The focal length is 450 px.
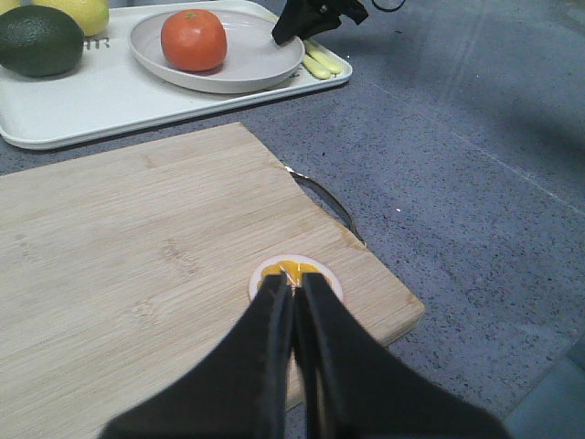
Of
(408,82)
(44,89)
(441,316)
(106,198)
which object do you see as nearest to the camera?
(441,316)

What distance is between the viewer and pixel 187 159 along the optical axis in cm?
36.6

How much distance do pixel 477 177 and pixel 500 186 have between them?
0.02m

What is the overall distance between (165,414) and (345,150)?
1.273ft

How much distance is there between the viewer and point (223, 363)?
0.08 m

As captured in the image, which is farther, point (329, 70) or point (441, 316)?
point (329, 70)

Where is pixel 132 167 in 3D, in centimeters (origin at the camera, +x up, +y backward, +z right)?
(2.4, -35.0, -12.5)

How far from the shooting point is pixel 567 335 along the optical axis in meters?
0.30

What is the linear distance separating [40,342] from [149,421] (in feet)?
0.70

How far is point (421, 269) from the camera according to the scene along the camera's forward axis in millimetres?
328

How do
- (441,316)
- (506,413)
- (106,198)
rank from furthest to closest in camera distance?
(106,198) → (441,316) → (506,413)

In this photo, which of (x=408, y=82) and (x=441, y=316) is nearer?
(x=441, y=316)

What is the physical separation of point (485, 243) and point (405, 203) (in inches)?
2.76

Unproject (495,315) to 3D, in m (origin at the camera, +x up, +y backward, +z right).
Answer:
(-0.078, -0.305, 0.137)

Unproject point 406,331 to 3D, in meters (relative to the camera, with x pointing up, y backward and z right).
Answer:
(-0.082, -0.278, 0.070)

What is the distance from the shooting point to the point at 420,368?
0.876ft

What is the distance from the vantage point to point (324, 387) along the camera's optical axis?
7.3 centimetres

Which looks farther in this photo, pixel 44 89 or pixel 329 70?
pixel 329 70

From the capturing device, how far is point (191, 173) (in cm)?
35.3

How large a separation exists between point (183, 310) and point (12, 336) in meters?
0.09

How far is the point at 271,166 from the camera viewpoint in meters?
0.37

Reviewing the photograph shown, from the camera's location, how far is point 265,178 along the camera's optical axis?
359 millimetres

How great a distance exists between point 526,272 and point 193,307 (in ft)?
0.81
